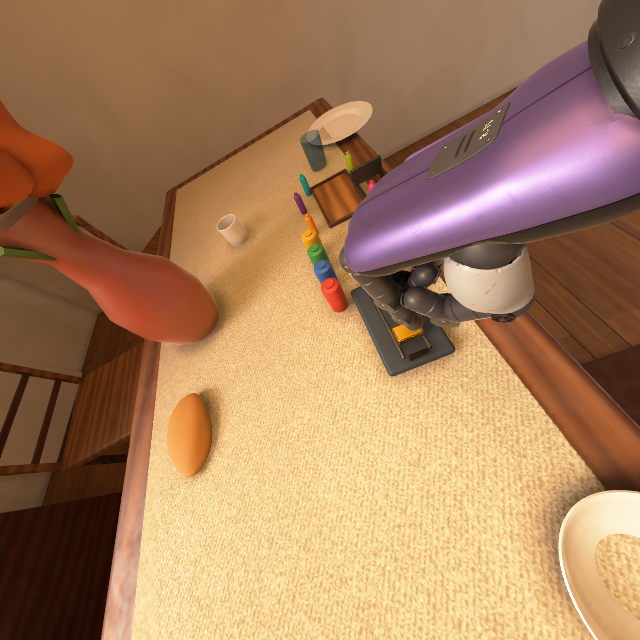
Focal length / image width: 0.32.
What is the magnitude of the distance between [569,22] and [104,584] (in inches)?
170.86

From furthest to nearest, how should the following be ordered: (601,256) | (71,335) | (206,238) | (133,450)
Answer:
(71,335), (601,256), (206,238), (133,450)

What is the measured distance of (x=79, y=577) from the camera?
1080 millimetres

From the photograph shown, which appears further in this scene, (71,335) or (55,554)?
(71,335)

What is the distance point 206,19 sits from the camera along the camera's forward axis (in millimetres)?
1157

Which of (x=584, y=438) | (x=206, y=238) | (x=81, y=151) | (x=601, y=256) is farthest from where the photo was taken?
(x=81, y=151)

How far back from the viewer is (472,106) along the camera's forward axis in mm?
1817

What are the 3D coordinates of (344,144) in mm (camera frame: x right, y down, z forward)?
(95, -680, 894)

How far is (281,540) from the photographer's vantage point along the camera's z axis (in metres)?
0.399

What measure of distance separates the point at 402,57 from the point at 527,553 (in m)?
2.315

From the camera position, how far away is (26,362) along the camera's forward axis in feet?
5.671

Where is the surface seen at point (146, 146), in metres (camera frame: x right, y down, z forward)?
(-1.110, -1.110, 1.477)

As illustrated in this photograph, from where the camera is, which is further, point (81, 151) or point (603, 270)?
point (81, 151)

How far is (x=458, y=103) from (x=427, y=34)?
0.543 m

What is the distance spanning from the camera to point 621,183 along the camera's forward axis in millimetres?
89

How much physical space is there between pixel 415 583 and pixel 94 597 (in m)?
1.717

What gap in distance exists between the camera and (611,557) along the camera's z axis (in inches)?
11.00

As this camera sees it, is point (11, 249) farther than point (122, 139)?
No

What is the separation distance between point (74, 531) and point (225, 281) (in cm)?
150.2

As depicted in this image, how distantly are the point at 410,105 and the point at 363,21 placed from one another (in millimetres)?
584

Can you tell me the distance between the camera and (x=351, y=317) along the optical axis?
0.543m

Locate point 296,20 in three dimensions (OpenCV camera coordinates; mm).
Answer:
(-126, -1605, 1237)

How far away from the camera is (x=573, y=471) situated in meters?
0.320
